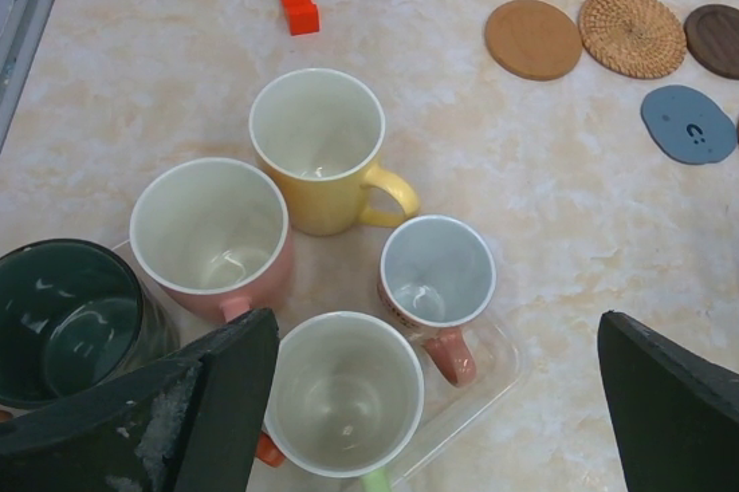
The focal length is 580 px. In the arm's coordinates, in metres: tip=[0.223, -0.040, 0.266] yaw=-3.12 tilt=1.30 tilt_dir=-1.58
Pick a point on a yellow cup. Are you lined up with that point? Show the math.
Yellow cup: at (315, 111)
Spot straight below the gripper: (384, 432)
Gap right in the image ≈ -0.056 m
Gap up in the image ≈ 0.199 m
Image right, in the arm's axes = (cos(yaw), sin(yaw)) = (cos(-3.12), sin(-3.12)) = (-1.000, -0.022)
Image up, in the arm's axes = (-sin(yaw), cos(yaw)) = (0.022, -1.000)
Move = gap right · image right + gap up · image up = -0.056 · (-1.000, -0.022) + 0.199 · (0.022, -1.000) = (0.060, -0.198) m
Goal = tip + move = (0.223, -0.040) + (0.060, -0.198) = (0.283, -0.238) m
Distance to move = √(0.060² + (-0.198)²) = 0.207 m
Lined up (within 0.02 m)? 0.207 ≥ 0.02, so no
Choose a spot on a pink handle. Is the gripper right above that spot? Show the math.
Pink handle: at (449, 353)
Spot straight below the gripper: (384, 432)
Gap right in the image ≈ 0.036 m
Gap up in the image ≈ 0.043 m
Image right, in the arm's axes = (cos(yaw), sin(yaw)) = (cos(-3.12), sin(-3.12)) = (-1.000, -0.022)
Image up, in the arm's axes = (-sin(yaw), cos(yaw)) = (0.022, -1.000)
Move = gap right · image right + gap up · image up = 0.036 · (-1.000, -0.022) + 0.043 · (0.022, -1.000) = (-0.035, -0.044) m
Goal = tip + move = (0.223, -0.040) + (-0.035, -0.044) = (0.188, -0.084) m
Distance to move = √((-0.035)² + (-0.044)²) = 0.056 m
Lined up (within 0.02 m)? 0.056 ≥ 0.02, so no
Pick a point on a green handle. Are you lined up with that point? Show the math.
Green handle: at (374, 480)
Spot straight below the gripper: (384, 432)
Gap right in the image ≈ -0.006 m
Gap up in the image ≈ -0.028 m
Image right, in the arm's axes = (cos(yaw), sin(yaw)) = (cos(-3.12), sin(-3.12)) = (-1.000, -0.022)
Image up, in the arm's axes = (-sin(yaw), cos(yaw)) = (0.022, -1.000)
Move = gap right · image right + gap up · image up = -0.006 · (-1.000, -0.022) + (-0.028) · (0.022, -1.000) = (0.005, 0.028) m
Goal = tip + move = (0.223, -0.040) + (0.005, 0.028) = (0.228, -0.012) m
Distance to move = √(0.005² + 0.028²) = 0.028 m
Lined up (within 0.02 m)? 0.028 ≥ 0.02, so no
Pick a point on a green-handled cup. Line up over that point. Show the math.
Green-handled cup: at (346, 393)
Spot straight below the gripper: (384, 432)
Gap right in the image ≈ -0.023 m
Gap up in the image ≈ 0.031 m
Image right, in the arm's axes = (cos(yaw), sin(yaw)) = (cos(-3.12), sin(-3.12)) = (-1.000, -0.022)
Image up, in the arm's axes = (-sin(yaw), cos(yaw)) = (0.022, -1.000)
Move = gap right · image right + gap up · image up = -0.023 · (-1.000, -0.022) + 0.031 · (0.022, -1.000) = (0.024, -0.030) m
Goal = tip + move = (0.223, -0.040) + (0.024, -0.030) = (0.247, -0.070) m
Distance to move = √(0.024² + (-0.030)²) = 0.038 m
Already lined up (within 0.02 m)? 0.038 ≥ 0.02, so no
